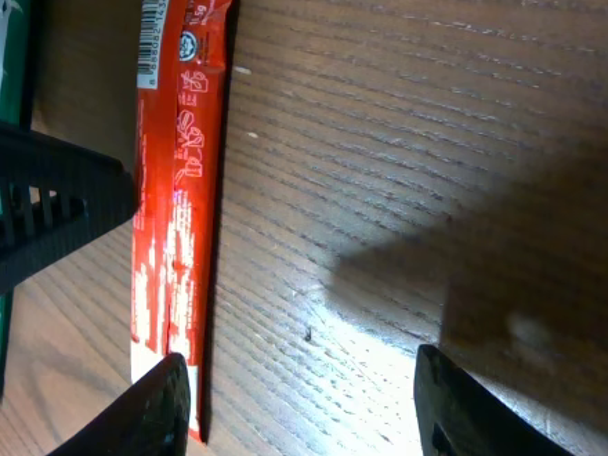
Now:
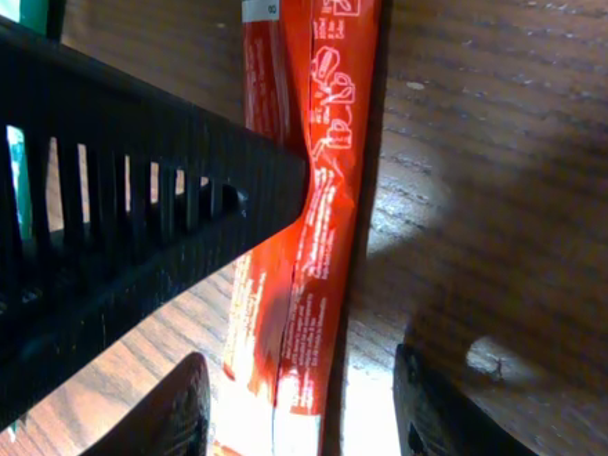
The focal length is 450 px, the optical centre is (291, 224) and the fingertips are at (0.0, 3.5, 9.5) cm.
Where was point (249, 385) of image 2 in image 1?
[148, 344]
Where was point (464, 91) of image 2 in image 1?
[279, 140]
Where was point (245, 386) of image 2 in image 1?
[145, 345]
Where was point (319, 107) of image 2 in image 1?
[181, 148]
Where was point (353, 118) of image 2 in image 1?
[203, 156]
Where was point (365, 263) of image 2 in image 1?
[224, 255]
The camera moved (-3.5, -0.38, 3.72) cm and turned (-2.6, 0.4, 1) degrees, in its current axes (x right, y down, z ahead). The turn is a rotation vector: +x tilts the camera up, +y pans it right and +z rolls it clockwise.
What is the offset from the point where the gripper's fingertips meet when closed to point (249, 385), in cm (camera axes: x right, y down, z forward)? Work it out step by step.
Match in image 1: (148, 344)
Lens distortion: small
Corrected for the turn = (148, 344) rotated by (2.6, -0.4, -1) degrees = (148, 325)
Disparity in x = 148 - 249 = -101 px
Pixels from centre = 148 - 291 = -143 px
Depth = (focal length * move right - pixels from centre * move ahead) / disparity = (450 * (-3.5) - (-143) * 3.72) / (-101) = (-1575 - (-531.96)) / (-101) = -1043.04 / (-101) = 10.3 cm
Right of the camera = (x - centre x) * depth / focal length = (249 - 291) * 10.3 / 450 = -1.0 cm
Down from the camera = (y - centre y) * depth / focal length = (385 - 224) * 10.3 / 450 = 3.7 cm
Offset = (right, down, depth) - fingertips = (-1.0, 3.7, 10.3) - (0.0, 3.5, 9.5) = (-1.0, 0.2, 0.8) cm
Between the fingers? maybe
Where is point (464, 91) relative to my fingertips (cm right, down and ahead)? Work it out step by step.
Match in image 1: (279, 140)
Lens distortion: small
Corrected for the turn = (279, 140) rotated by (2.6, -0.4, -1) degrees = (274, 119)
Disparity in x = 274 - 464 = -190 px
Pixels from centre = 274 - 291 = -17 px
Depth = (focal length * move right - pixels from centre * move ahead) / disparity = (450 * (-3.5) - (-17) * 3.72) / (-190) = (-1575 - (-63.24)) / (-190) = -1511.76 / (-190) = 8.0 cm
Right of the camera = (x - centre x) * depth / focal length = (464 - 291) * 8.0 / 450 = 3.1 cm
Down from the camera = (y - centre y) * depth / focal length = (91 - 224) * 8.0 / 450 = -2.4 cm
Offset = (right, down, depth) - fingertips = (3.1, -2.4, 8.0) - (0.0, 3.5, 9.5) = (3.1, -5.9, -1.5) cm
Between the fingers? no
